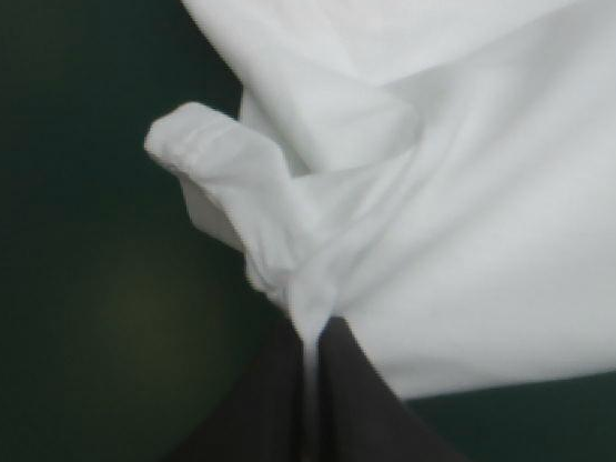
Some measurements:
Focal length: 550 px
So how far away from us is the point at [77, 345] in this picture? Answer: 251 mm
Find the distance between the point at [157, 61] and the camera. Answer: 232 mm
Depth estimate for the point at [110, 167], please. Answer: 240 mm
